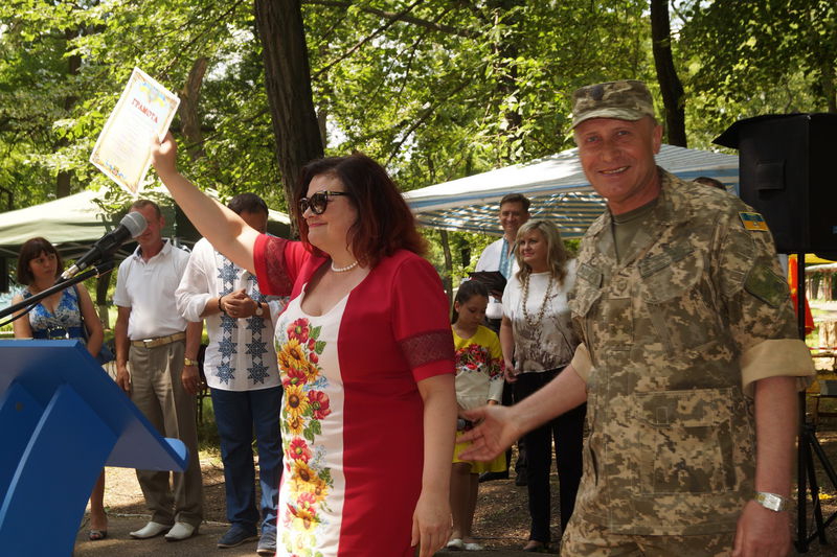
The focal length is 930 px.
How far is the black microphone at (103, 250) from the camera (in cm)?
270.9
